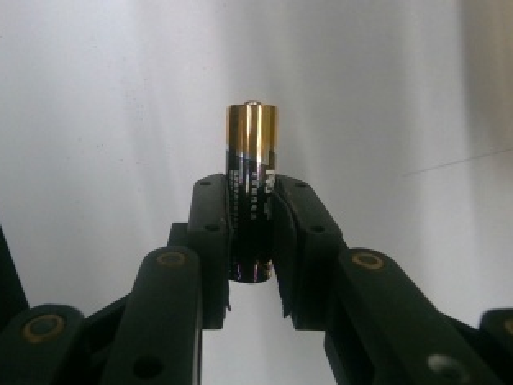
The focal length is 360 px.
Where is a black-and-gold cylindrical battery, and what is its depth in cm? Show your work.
Position in the image: (251, 125)
Edge pixels: (246, 282), (253, 102)
Size in the image = sqrt((253 - 246)^2 + (282 - 102)^2) = 180 px
Physical size ≈ 5.2 cm
Distance = focal length * physical size / size in the image = 360 * 5.2 / 180 = 10.4 cm
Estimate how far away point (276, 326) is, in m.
0.200
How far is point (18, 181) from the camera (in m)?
0.180
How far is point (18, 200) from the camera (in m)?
0.182
